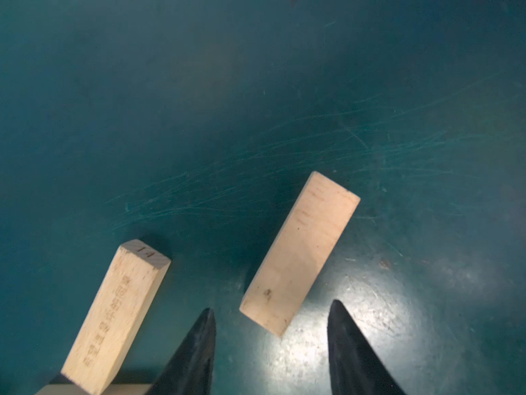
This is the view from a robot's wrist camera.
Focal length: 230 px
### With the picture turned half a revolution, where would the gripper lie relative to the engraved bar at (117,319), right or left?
Left.

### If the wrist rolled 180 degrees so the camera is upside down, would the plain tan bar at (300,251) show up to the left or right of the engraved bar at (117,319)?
Left.

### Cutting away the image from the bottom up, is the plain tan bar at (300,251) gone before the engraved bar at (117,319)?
No.

